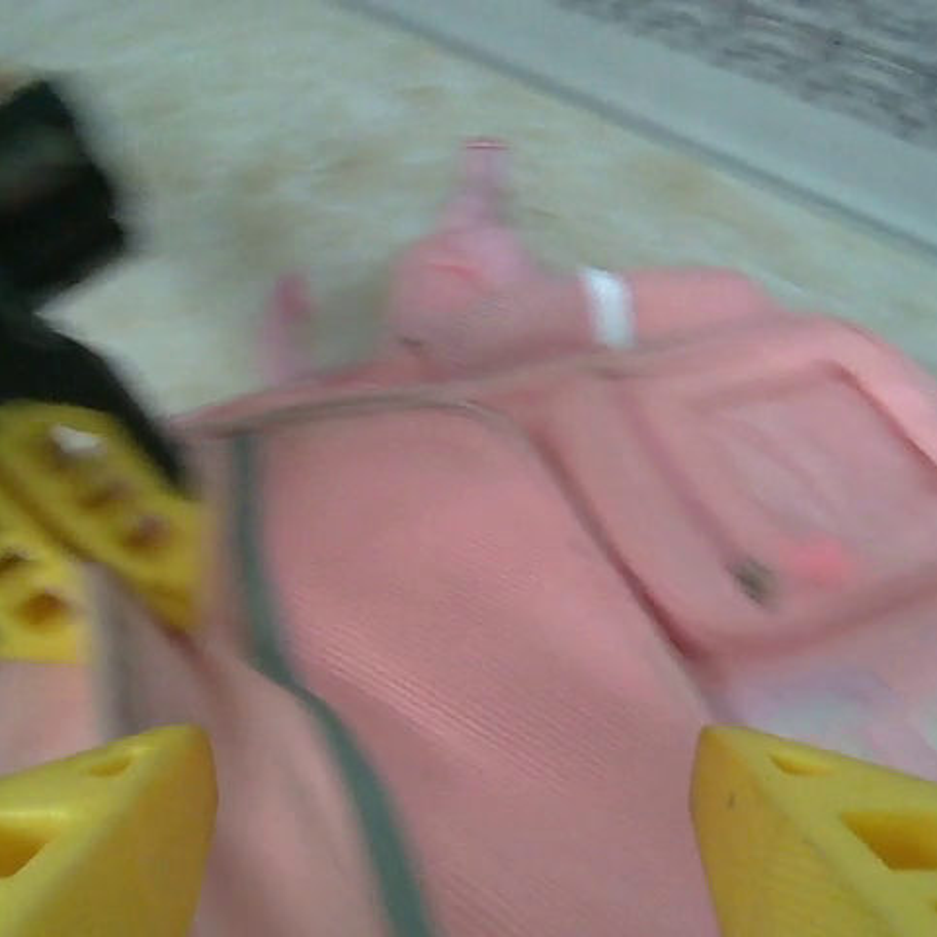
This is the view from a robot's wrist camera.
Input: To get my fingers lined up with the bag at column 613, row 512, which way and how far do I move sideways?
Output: Something like 5.2 cm to the right.
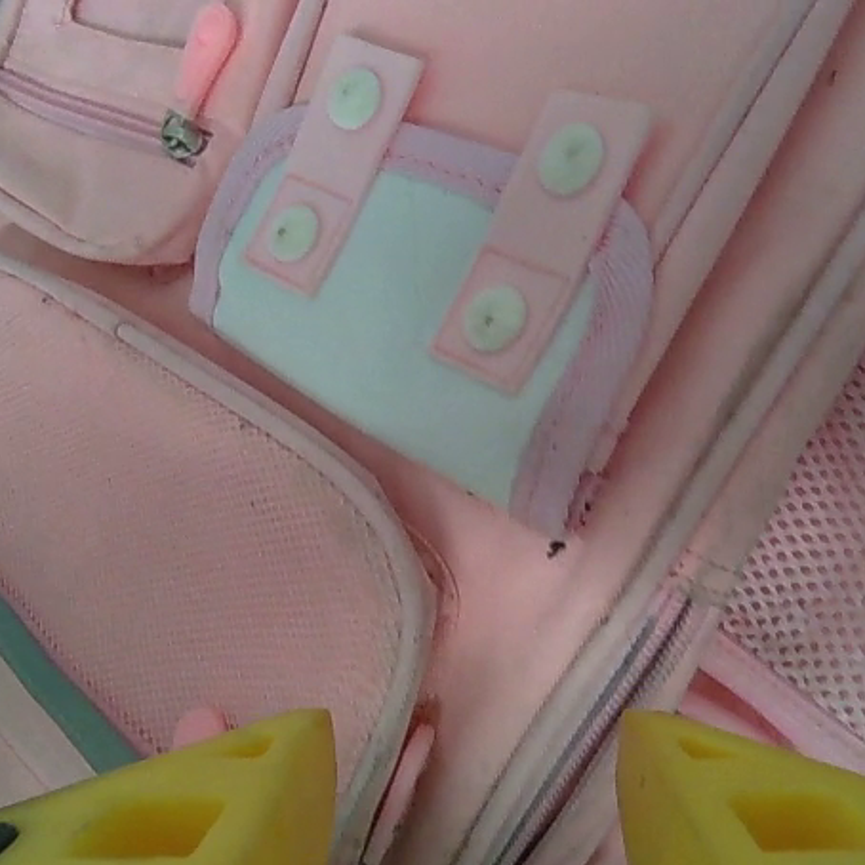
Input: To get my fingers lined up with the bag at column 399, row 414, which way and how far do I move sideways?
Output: Something like 1.5 cm to the left.
